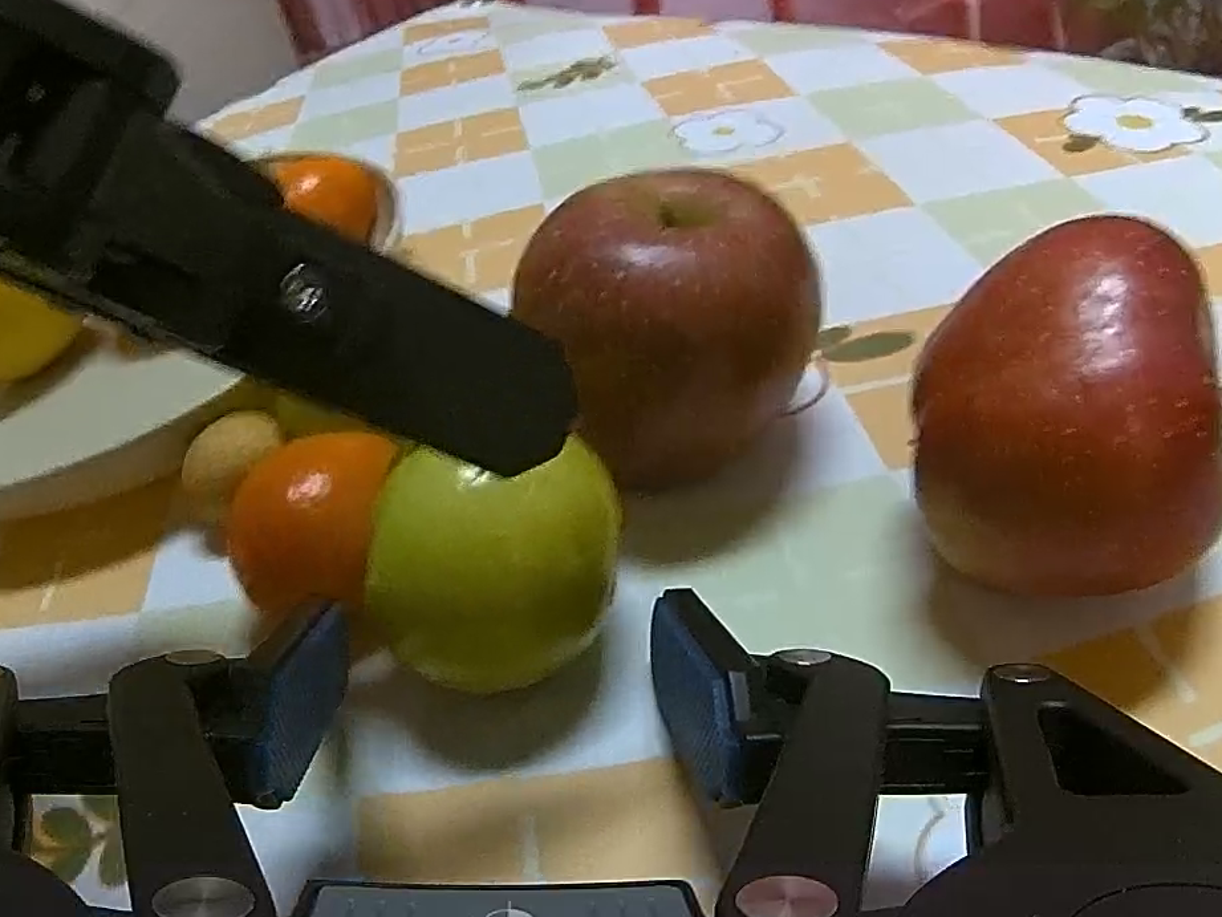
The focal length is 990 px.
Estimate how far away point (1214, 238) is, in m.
0.23
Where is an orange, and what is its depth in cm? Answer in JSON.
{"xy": [303, 508], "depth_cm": 17.8}
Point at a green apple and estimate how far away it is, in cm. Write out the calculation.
Location: (487, 575)
Edge pixels: (367, 577), (614, 558)
Span in the image = sqrt((614 - 367)**2 + (577 - 558)**2) = 248 px
Physical span ~ 3.9 cm
Depth = focal length * physical span / span in the image = 990 * 3.9 / 248 = 15.6 cm
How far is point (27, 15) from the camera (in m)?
0.06
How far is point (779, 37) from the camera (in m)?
0.44
